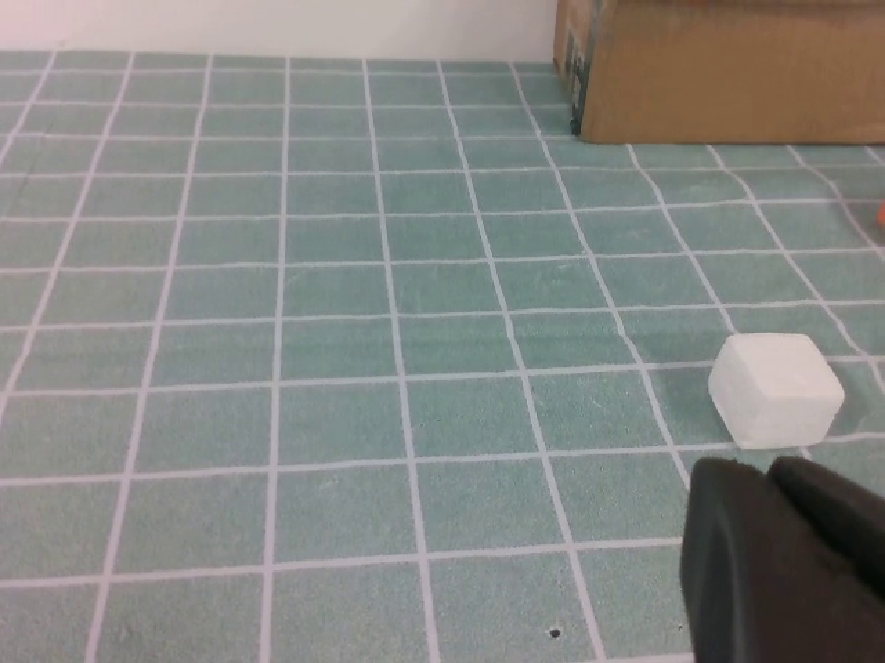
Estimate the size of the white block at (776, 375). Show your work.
Real span ≈ 4.2 cm
Endpoints: (776, 333), (776, 448)
Span in the image = 448 − 333 = 115 px
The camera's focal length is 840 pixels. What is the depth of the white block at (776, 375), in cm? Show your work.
Distance = focal length × real span / span in the image = 840 × 4.2 / 115 = 30.7 cm
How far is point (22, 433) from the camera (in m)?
0.299
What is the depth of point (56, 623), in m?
0.246
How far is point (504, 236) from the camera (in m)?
0.398
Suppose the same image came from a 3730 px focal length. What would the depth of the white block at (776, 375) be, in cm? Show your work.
Distance = focal length × real span / span in the image = 3730 × 4.2 / 115 = 136.2 cm
